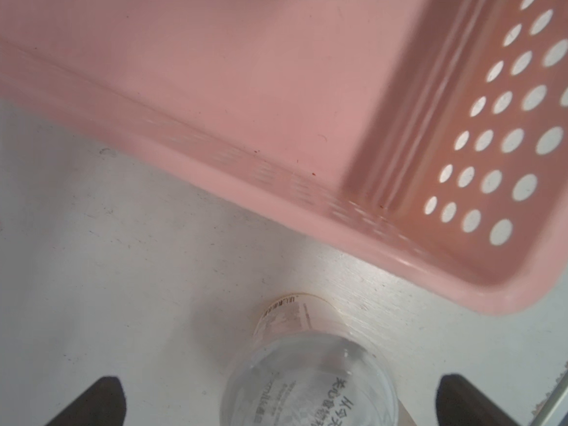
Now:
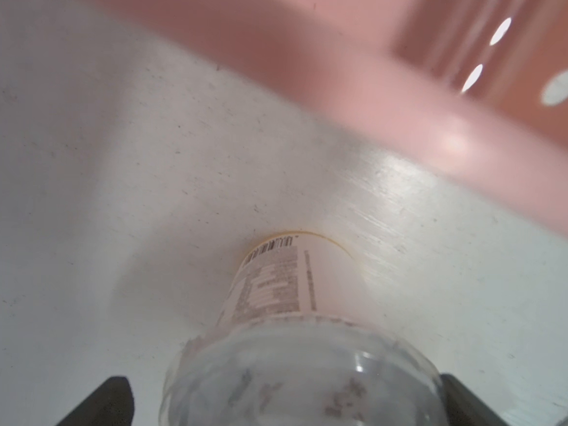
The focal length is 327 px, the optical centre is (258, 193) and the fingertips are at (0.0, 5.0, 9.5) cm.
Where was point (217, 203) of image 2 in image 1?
[236, 277]
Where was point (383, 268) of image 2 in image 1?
[353, 322]
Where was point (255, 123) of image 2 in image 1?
[263, 225]
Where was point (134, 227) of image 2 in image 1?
[179, 296]
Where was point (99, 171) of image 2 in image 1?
[159, 257]
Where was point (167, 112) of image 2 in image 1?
[208, 219]
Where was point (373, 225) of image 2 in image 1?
[342, 290]
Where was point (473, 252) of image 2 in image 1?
[412, 308]
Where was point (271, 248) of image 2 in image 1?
[280, 304]
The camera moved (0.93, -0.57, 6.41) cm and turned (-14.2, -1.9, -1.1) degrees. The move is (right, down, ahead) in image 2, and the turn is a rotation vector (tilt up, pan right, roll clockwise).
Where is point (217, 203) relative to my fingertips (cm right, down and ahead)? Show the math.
Same point in image 1: (236, 277)
Lens distortion: small
With the camera's turn undone = (236, 277) rotated by (14.2, 1.9, 1.1) degrees = (247, 194)
Shift in x = 247 − 217 = 30 px
Pixels from centre = 247 − 258 = -11 px
Depth = (focal length × move right − pixels from centre × move ahead) / shift = (327 × 0.93 − (-11) × 6.41) / 30 = (304.11 − (-70.51)) / 30 = 374.62 / 30 = 12.5 cm
Right of the camera = (x − centre x) × depth / focal length = (217 − 258) × 12.5 / 327 = -1.6 cm
Down from the camera = (y − centre y) × depth / focal length = (203 − 193) × 12.5 / 327 = 0.4 cm
From the fingertips = (right, down, depth) − fingertips = (-1.6, 0.4, 12.5) − (0.0, 5.0, 9.5) = (-1.6, -4.6, 3.0) cm
Between the fingers? no
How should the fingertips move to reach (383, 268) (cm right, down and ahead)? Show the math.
Same point in image 1: (353, 322)
Lens distortion: small, but non-square pixels can throw off triangulation
Depth ≈ 12.9 cm
Right of the camera ≈ 4.9 cm
Down from the camera ≈ 2.7 cm
From the fingertips = (right, down, depth) − fingertips = (4.9, 2.7, 12.9) − (0.0, 5.0, 9.5) = (4.9, -2.3, 3.4) cm
Between the fingers? no
